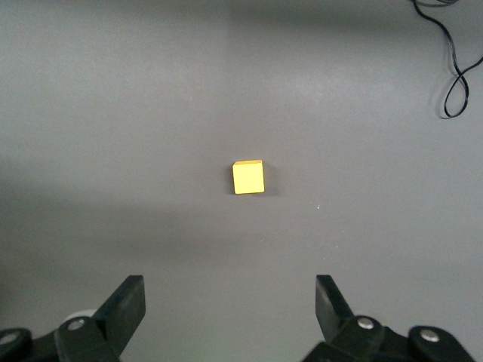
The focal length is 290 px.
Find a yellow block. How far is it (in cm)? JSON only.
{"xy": [247, 171], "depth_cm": 49.7}
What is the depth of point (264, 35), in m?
0.503
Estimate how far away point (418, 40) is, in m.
0.494
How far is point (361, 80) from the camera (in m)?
0.509
